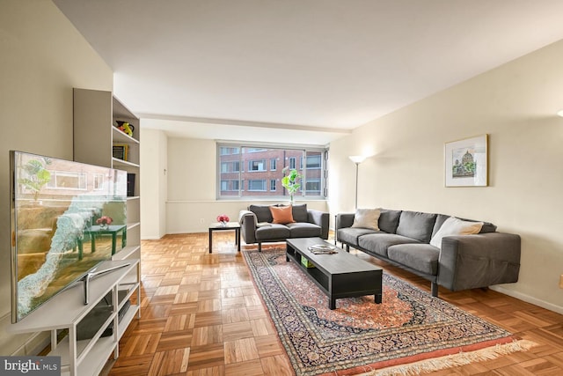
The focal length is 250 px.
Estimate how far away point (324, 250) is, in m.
2.86
